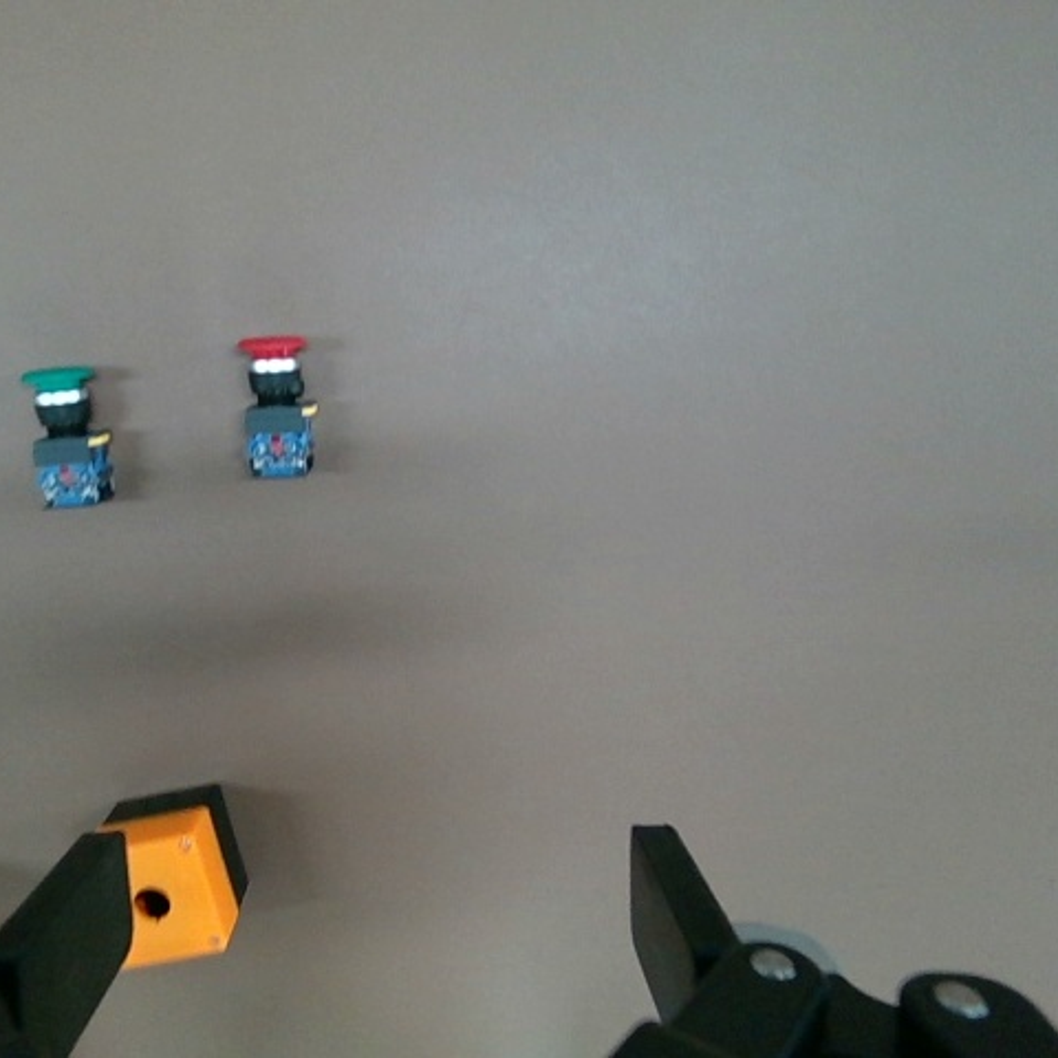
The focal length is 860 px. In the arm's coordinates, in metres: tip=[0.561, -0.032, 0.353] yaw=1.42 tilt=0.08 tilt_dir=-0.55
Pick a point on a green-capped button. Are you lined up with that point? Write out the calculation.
Green-capped button: pixel (69, 435)
Going straight down, the gripper lands at: (432, 518)
Offset right in the picture ≈ -0.205 m
Offset up in the picture ≈ 0.054 m
Picture right, in the arm's axes = (cos(yaw), sin(yaw)) = (cos(1.42), sin(1.42)) = (0.150, 0.989)
Picture up, in the arm's axes = (-sin(yaw), cos(yaw)) = (-0.989, 0.150)
Move = offset right × picture right + offset up × picture up = -0.205 × (0.150, 0.989) + 0.054 × (-0.989, 0.150) = (-0.084, -0.195) m
Target = tip + move = (0.561, -0.032) + (-0.084, -0.195) = (0.477, -0.227) m
Distance to move = √((-0.084)² + (-0.195)²) = 0.212 m
Lined up (within 0.02 m)? 0.212 ≥ 0.02, so no
